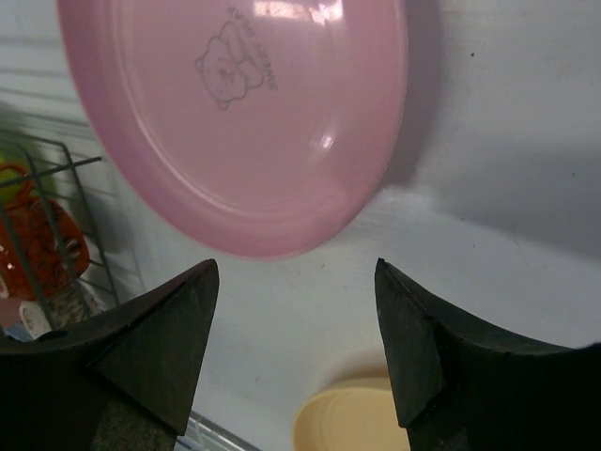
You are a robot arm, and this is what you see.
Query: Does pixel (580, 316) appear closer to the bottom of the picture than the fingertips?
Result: Yes.
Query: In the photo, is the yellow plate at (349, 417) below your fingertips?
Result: Yes.
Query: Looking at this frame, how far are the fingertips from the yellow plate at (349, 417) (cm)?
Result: About 17 cm straight-line.
